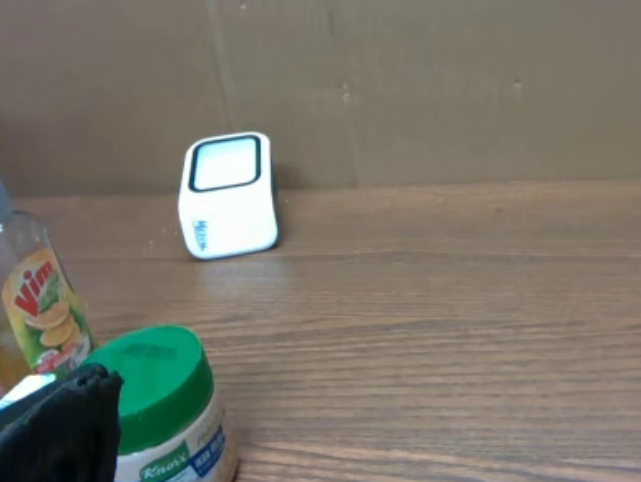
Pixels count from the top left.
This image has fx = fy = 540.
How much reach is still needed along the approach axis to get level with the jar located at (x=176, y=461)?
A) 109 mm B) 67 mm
A)
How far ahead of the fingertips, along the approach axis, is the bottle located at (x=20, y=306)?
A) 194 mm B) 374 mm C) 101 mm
A)
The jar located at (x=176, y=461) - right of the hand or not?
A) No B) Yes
A)
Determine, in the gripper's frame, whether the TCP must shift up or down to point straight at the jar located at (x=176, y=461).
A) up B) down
B)
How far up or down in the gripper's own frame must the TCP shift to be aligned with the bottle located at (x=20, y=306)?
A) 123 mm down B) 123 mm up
A)
